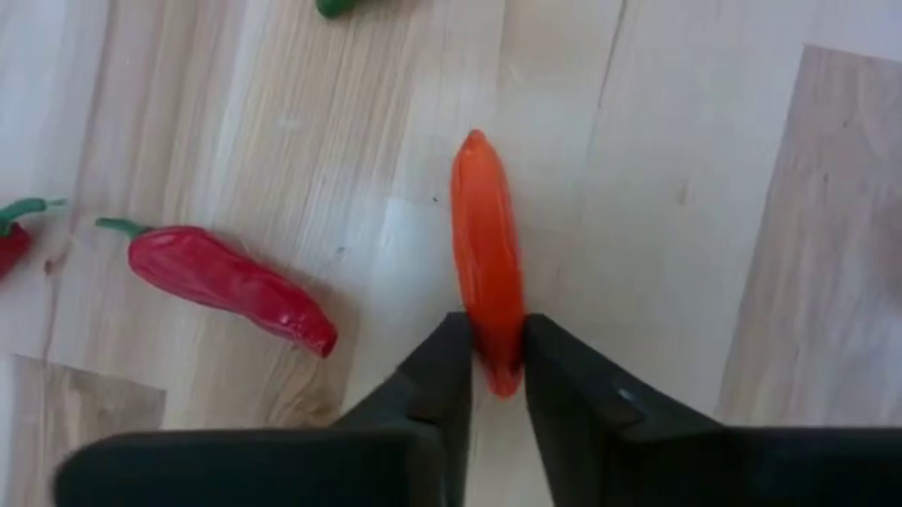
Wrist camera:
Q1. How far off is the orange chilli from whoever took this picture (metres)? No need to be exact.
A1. about 0.10 m

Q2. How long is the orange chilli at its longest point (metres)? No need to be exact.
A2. about 0.06 m

